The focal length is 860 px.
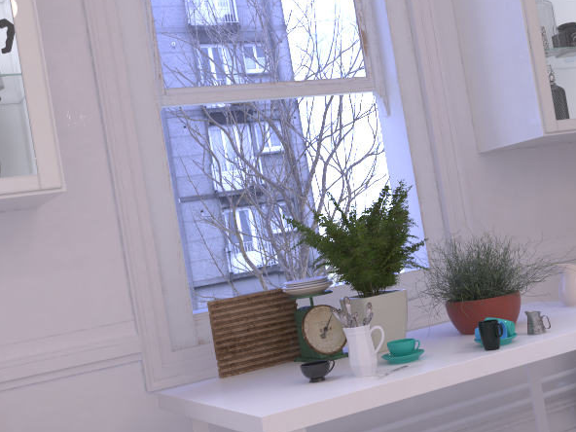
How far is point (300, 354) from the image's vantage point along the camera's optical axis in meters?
2.77

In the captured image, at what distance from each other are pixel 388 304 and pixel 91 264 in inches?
38.1

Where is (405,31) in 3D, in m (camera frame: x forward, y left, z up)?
(3.52, -0.48, 0.75)

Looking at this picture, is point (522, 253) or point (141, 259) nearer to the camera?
point (141, 259)

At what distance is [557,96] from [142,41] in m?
1.56

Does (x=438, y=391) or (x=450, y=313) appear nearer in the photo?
(x=450, y=313)

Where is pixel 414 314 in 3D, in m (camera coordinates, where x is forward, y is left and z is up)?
(3.34, -0.49, -0.38)

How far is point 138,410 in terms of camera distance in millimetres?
2827

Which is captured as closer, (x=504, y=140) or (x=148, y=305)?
(x=148, y=305)

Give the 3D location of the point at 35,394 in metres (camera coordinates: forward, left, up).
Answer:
(2.69, 0.78, -0.55)

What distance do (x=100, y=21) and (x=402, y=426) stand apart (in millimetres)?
1801

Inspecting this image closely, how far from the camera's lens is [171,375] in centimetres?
288

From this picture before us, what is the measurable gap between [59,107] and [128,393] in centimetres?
95

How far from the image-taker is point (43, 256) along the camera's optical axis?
2.75m

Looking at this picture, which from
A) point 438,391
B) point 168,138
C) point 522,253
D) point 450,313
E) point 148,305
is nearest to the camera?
point 450,313

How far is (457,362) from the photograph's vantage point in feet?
7.20

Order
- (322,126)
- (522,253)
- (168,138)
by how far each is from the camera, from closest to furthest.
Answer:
(522,253) < (322,126) < (168,138)

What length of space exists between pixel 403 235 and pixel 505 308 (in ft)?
1.26

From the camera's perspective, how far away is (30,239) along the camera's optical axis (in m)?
2.73

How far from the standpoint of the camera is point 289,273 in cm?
518

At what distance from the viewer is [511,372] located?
354 cm

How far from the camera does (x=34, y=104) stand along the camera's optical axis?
239 cm

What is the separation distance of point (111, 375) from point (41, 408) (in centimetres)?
24
